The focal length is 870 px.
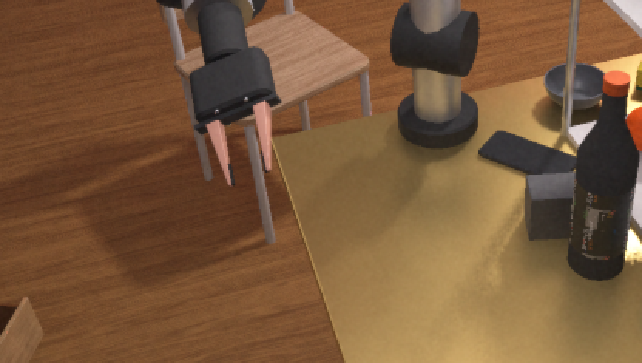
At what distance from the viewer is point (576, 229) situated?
3.688 feet

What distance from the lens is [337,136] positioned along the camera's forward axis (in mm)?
1452

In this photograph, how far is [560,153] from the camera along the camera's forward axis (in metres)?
1.345

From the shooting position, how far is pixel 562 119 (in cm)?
137.4

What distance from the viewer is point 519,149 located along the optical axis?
4.478 ft

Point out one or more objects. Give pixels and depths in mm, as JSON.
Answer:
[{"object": "bowl", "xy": [584, 85], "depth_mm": 1474}]

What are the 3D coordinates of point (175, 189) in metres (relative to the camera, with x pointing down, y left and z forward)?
(0.021, 0.461, 2.845)

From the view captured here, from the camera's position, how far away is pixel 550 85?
4.809ft

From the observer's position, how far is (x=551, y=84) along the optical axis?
57.87 inches

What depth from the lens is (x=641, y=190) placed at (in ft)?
4.124
